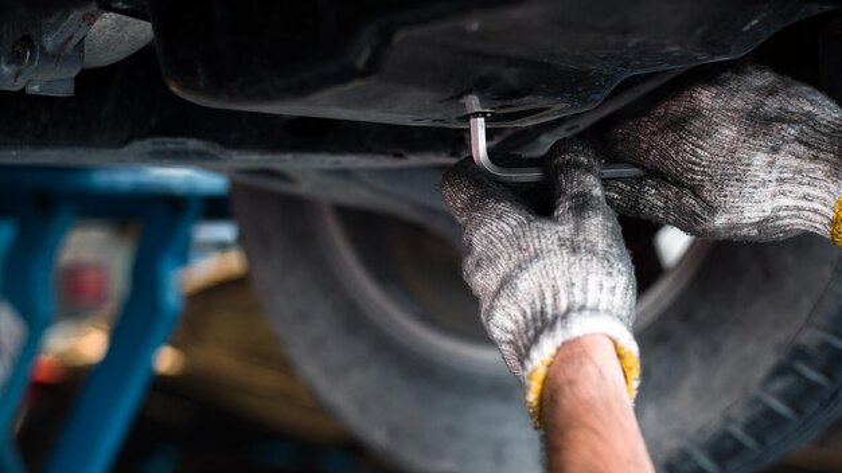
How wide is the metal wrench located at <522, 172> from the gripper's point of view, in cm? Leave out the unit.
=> 4.8
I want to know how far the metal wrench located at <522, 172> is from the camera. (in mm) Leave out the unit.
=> 1111
